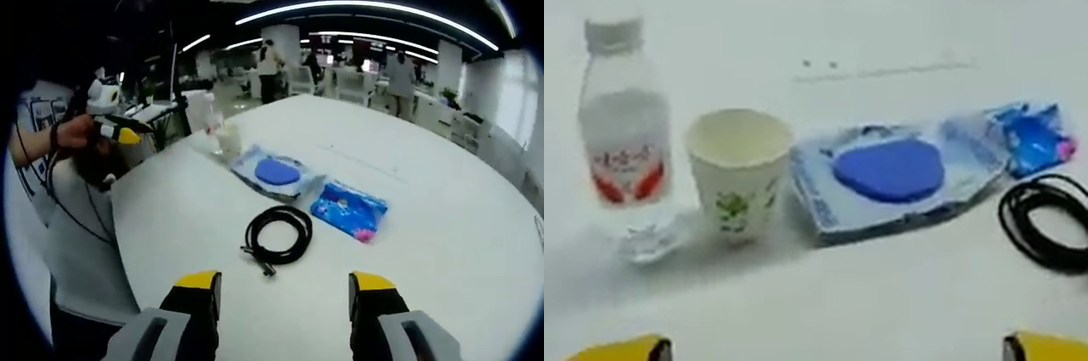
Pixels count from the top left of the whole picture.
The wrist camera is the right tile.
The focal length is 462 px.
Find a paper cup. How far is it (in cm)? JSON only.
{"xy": [739, 171], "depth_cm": 28.3}
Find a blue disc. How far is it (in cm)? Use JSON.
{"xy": [888, 171], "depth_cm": 40.9}
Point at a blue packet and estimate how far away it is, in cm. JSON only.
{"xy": [1026, 140], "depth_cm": 49.6}
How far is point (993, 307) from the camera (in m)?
0.319
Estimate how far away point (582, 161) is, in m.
0.368
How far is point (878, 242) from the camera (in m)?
0.357
